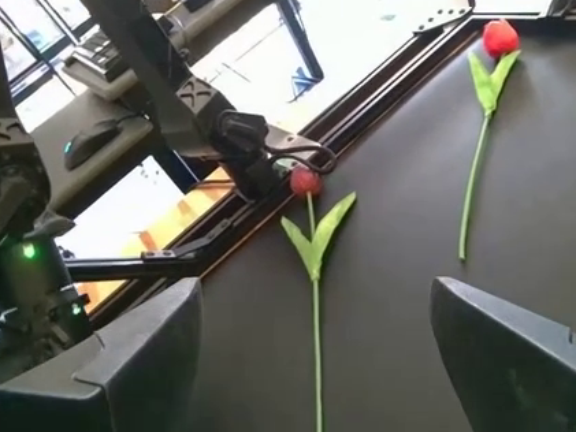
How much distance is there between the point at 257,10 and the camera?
3.006 ft

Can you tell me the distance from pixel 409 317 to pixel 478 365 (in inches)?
11.55

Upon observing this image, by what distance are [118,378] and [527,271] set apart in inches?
13.93

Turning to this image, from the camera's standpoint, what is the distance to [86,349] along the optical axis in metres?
0.07

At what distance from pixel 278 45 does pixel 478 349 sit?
3.18 meters

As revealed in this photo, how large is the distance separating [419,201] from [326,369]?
19.3cm

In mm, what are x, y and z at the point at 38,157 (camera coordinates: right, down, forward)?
(-198, -46, 349)

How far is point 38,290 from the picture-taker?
13.45 inches

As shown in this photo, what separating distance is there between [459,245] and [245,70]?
288.3cm

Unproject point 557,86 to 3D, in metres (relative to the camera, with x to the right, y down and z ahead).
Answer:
(0.284, -0.136, 0.471)

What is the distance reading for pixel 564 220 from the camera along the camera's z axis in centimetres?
36.0

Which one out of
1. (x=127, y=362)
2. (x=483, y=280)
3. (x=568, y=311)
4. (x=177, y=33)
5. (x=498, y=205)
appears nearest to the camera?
(x=127, y=362)

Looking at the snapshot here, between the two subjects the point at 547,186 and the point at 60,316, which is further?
the point at 547,186

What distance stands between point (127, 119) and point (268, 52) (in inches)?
92.42

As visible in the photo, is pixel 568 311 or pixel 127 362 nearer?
pixel 127 362

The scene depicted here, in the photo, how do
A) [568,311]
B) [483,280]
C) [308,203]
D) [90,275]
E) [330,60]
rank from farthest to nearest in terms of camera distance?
[330,60] → [308,203] → [90,275] → [483,280] → [568,311]

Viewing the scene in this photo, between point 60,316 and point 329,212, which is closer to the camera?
point 60,316

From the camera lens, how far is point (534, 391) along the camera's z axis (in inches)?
2.78

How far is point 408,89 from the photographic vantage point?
0.60m

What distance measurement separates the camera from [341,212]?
484 mm

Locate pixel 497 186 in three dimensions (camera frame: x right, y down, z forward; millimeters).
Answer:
(196, -28, 418)

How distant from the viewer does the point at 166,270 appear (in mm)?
528

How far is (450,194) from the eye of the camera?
1.437 ft
